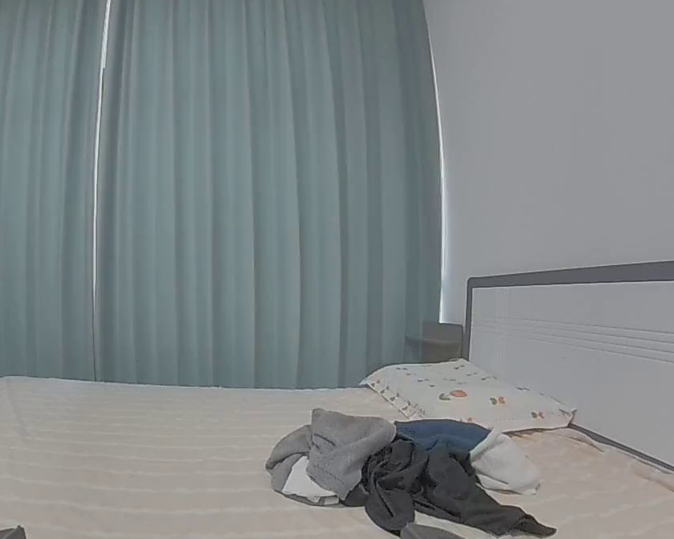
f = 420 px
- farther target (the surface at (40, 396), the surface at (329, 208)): The surface at (329, 208).
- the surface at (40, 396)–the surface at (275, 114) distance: 1.63 m.
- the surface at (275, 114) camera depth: 2.00 m.
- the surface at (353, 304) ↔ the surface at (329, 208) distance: 0.47 m.
